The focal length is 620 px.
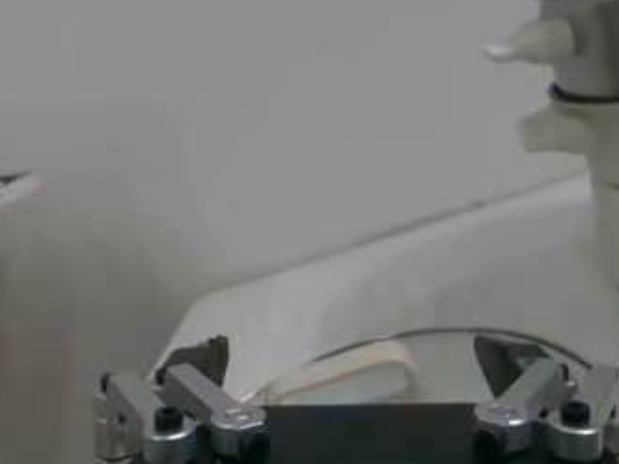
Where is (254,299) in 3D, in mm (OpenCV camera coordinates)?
(-62, 76, 705)

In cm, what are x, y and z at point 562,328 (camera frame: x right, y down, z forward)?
(17.3, 6.6, 42.1)

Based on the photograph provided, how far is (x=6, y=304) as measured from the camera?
82.5 centimetres

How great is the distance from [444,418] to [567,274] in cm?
36.5

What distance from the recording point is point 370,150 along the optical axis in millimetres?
725

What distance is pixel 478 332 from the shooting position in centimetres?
45.3

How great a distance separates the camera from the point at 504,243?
60.2cm

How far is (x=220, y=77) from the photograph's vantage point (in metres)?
0.711

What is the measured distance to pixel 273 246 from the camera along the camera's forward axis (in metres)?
0.773

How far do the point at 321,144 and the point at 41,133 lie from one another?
34.3 cm

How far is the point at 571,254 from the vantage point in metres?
0.527

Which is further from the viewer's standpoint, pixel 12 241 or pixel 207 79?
pixel 12 241

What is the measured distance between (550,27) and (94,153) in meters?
0.567

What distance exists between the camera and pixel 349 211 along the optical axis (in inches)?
29.55

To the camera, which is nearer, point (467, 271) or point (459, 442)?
point (459, 442)

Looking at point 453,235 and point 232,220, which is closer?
point 453,235

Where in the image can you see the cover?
(465, 351)

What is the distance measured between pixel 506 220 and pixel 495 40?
202 mm
